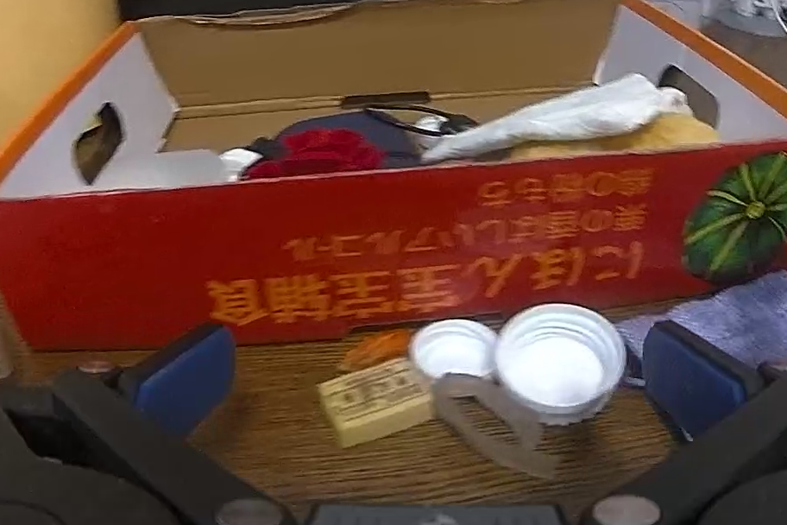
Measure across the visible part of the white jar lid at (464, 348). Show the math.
True size ~ 2.9 cm
Endpoints: (409, 350), (495, 347)
Size in pixels = sqrt((495 - 409)**2 + (350 - 347)**2) = 86 px
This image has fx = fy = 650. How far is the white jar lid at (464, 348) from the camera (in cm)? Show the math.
Distance = focal length * true size / size in pixels = 650 * 2.9 / 86 = 21.9 cm
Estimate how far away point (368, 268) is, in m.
0.209
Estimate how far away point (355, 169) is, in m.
0.211
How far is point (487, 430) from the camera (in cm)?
18.3
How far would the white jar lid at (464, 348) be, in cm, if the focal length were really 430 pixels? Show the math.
Distance = focal length * true size / size in pixels = 430 * 2.9 / 86 = 14.5 cm
